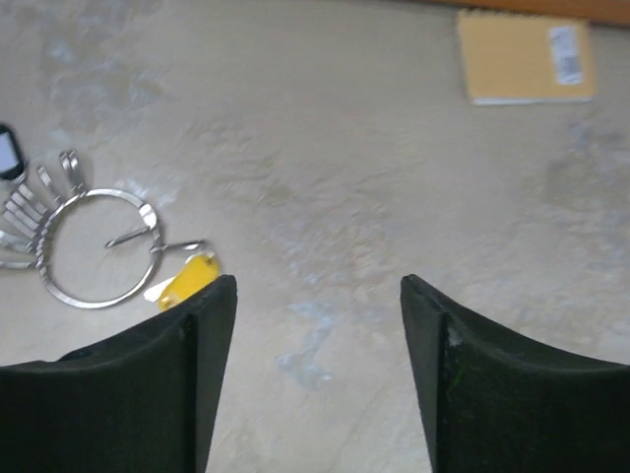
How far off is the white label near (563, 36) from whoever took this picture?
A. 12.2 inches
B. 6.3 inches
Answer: A. 12.2 inches
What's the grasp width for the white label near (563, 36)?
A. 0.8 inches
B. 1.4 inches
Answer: A. 0.8 inches
